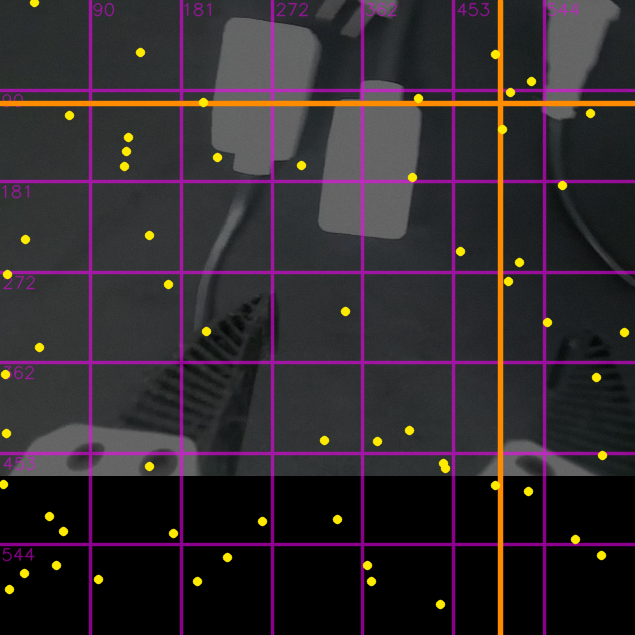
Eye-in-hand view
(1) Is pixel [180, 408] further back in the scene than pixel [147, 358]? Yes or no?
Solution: No.
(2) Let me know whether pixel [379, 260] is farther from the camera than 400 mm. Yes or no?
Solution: No.
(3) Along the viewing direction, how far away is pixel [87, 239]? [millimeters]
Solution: 215
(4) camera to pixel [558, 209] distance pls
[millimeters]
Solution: 167
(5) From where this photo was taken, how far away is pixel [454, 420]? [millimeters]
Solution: 197
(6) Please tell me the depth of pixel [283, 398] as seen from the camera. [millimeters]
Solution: 213
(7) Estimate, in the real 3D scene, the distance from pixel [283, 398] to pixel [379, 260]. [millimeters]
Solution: 83
